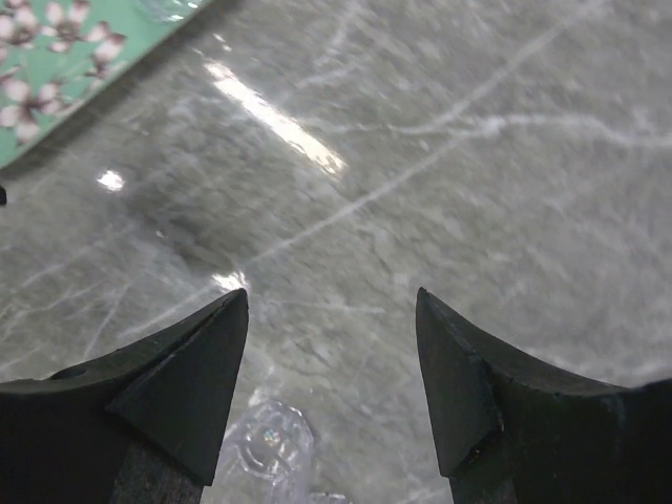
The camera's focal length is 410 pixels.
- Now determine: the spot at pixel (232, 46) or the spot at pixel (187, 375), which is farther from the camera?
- That would be the spot at pixel (232, 46).
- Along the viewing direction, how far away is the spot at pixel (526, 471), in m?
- That's 0.062 m.
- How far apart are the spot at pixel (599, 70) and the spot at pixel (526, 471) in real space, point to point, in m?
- Roughly 0.348 m.
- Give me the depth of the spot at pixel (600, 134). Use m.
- The depth is 0.315 m.
